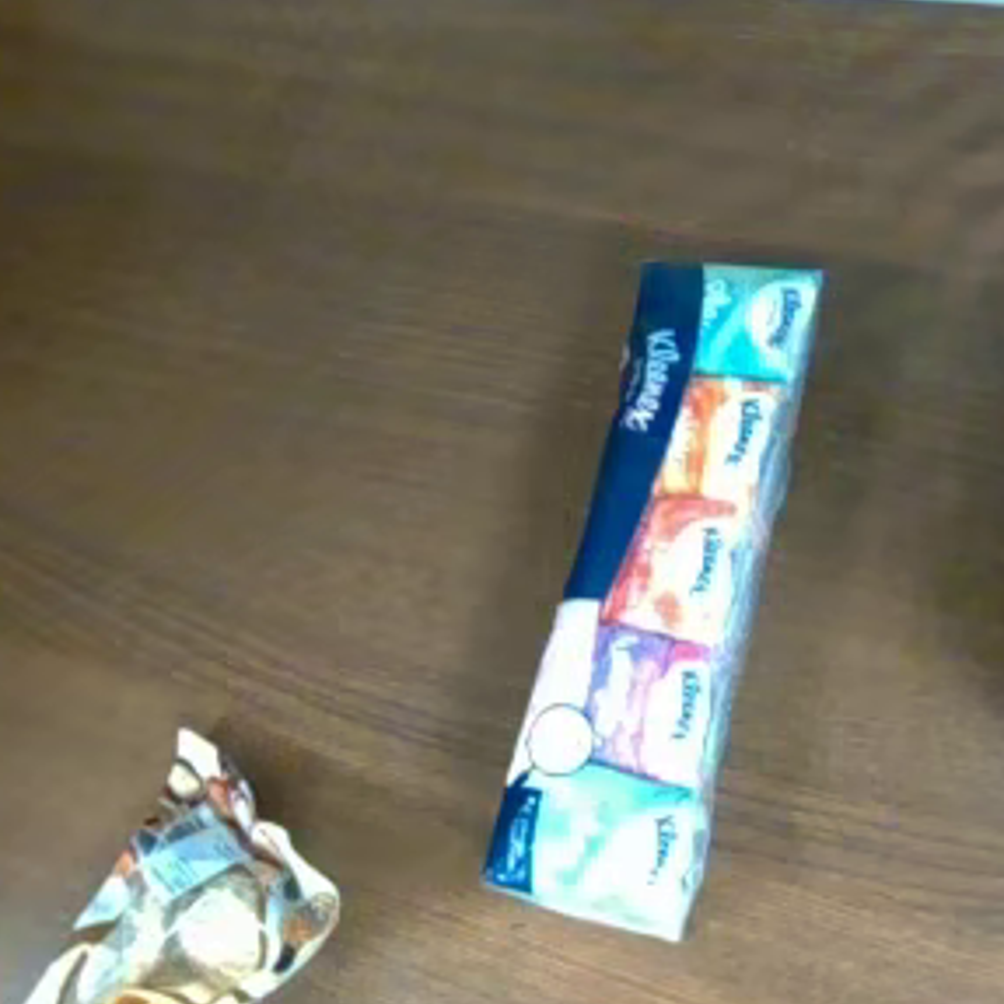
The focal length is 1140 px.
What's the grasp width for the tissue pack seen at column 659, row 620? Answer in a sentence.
To fit around the tissue pack seen at column 659, row 620, the fingers should spread 6.8 centimeters.
